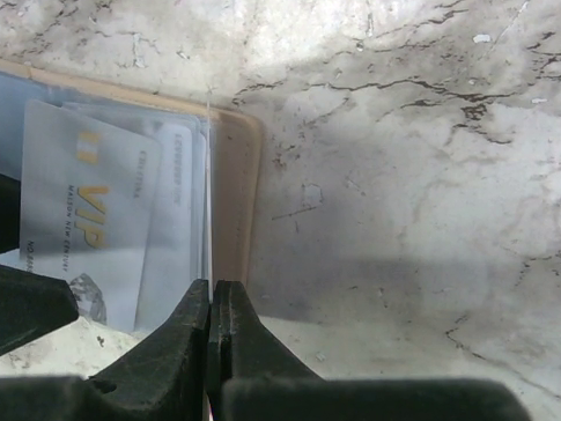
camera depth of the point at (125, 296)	0.196 metres.
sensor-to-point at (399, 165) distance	0.147 metres.
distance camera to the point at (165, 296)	0.190 metres.
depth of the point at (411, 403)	0.033 metres.
